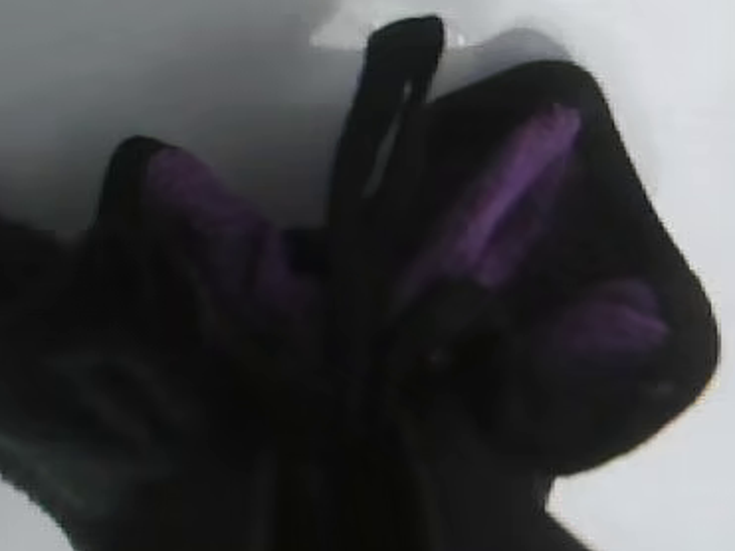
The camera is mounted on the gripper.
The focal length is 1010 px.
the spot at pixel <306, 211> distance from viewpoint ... 147 mm
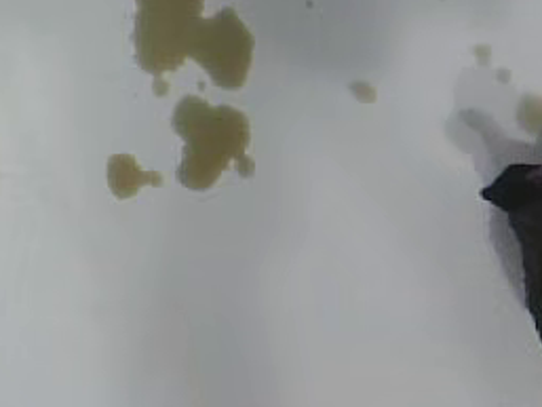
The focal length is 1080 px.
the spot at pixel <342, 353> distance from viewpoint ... 352 mm
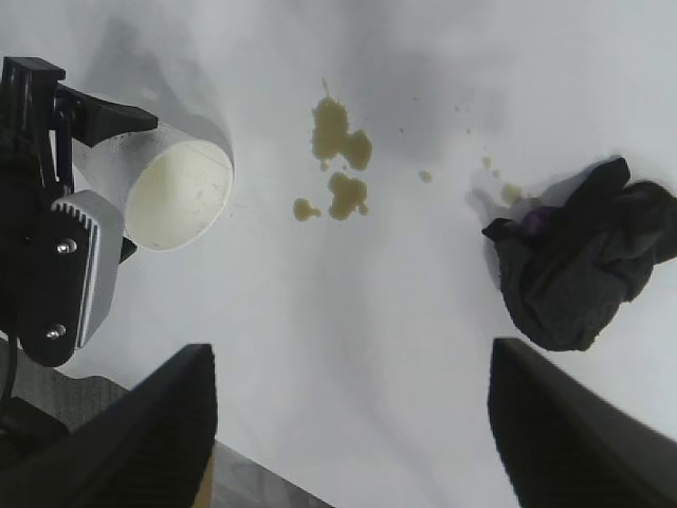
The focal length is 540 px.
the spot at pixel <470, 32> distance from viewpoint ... 301 mm
